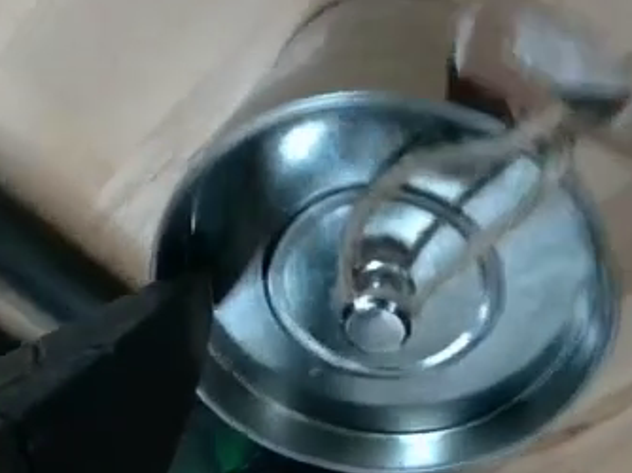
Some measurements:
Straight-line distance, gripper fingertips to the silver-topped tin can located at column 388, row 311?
Measured at the fingertips, my distance to the silver-topped tin can located at column 388, row 311 is 14mm.
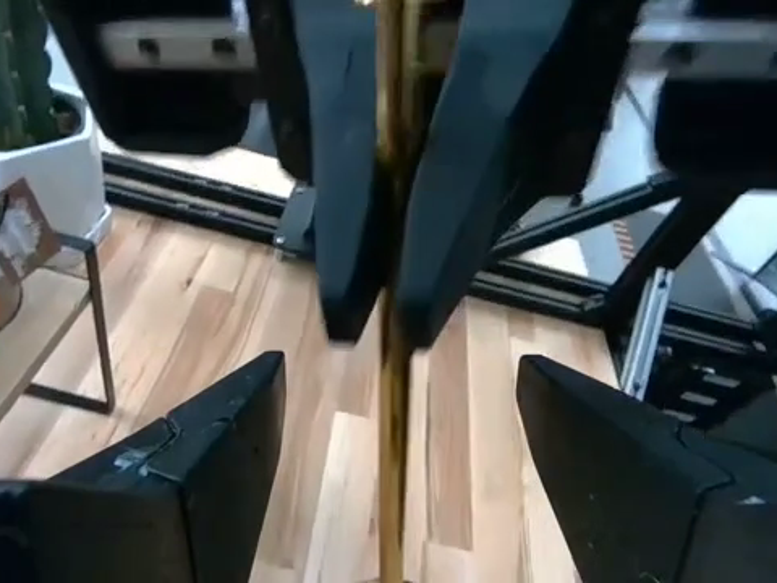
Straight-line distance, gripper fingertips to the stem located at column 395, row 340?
Measured at the fingertips, my distance to the stem located at column 395, row 340 is 43mm.
